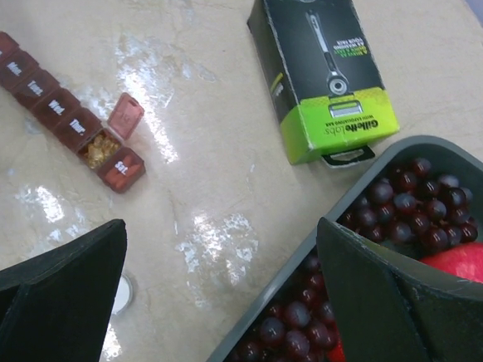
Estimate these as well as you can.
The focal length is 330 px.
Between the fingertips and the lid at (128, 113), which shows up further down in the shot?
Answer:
The fingertips are further down in the shot.
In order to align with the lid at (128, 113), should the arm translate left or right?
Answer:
Confirmed: left.
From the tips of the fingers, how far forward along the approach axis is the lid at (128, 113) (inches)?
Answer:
Still 6.3 inches.
